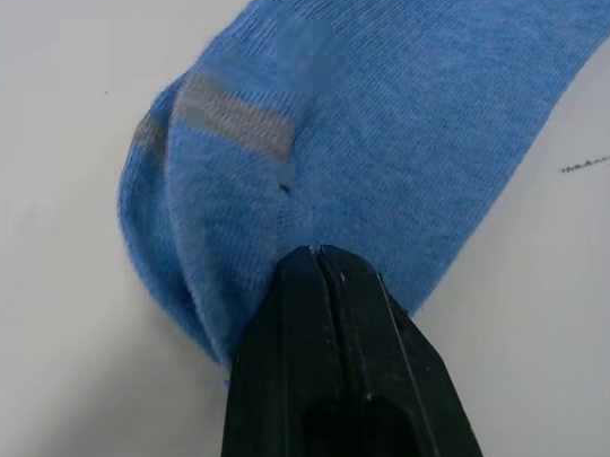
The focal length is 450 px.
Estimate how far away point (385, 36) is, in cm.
11.9
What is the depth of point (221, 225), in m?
0.083
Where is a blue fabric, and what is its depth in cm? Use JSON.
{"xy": [416, 66], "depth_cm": 11.8}
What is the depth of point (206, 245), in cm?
8.2
